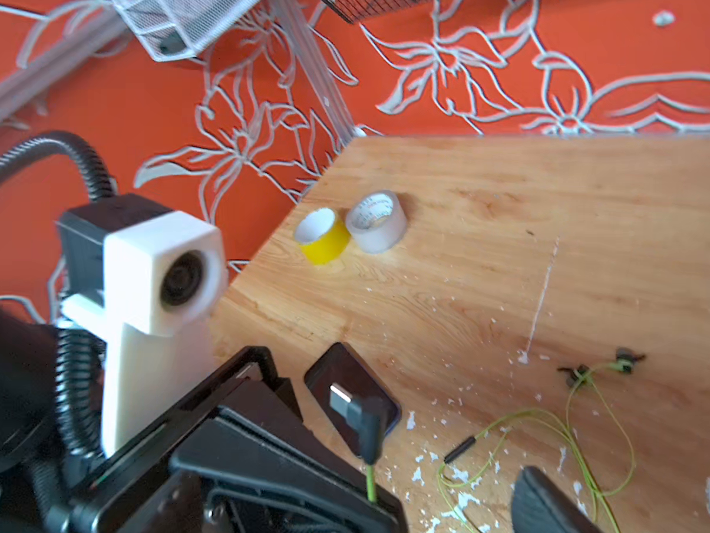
[request] How big is the gap between the gripper tips and the phone at pixel (x=341, y=367)? Use cm.
[reply] 44.9 cm
[request] How far does the hand need to go straight ahead to be even with the plug at pixel (x=372, y=414)? Use cm.
[reply] 4.6 cm
[request] how far left-right is the plug at pixel (x=372, y=414) relative to the hand
Use cm.
[reply] right by 0.4 cm
